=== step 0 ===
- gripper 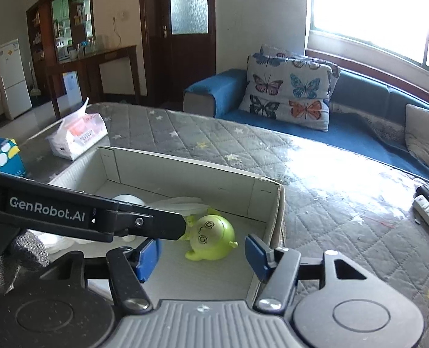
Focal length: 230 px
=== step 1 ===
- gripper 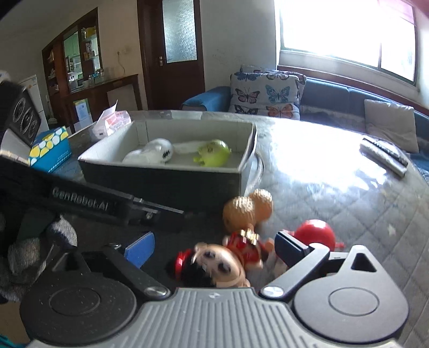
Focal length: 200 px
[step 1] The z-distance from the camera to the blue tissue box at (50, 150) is 381mm.
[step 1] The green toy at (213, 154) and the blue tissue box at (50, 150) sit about 431mm from each other.
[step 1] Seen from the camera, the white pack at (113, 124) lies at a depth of 517mm.
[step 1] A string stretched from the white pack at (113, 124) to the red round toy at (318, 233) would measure 576mm.
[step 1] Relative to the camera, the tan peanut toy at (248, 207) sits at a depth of 220mm.
